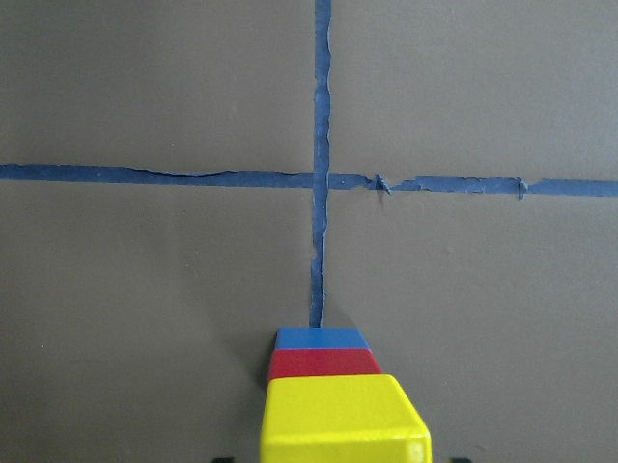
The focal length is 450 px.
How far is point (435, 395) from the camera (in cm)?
27.9
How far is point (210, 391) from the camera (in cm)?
27.5
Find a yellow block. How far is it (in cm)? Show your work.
Position in the image: (379, 420)
Edges: (264, 418), (421, 418)
Apparent span = 421 - 264 = 157 px
True span ≈ 5.4 cm
Depth = focal length · true span / apparent span = 450 · 5.4 / 157 = 15.5 cm
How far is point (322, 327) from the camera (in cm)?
27.6
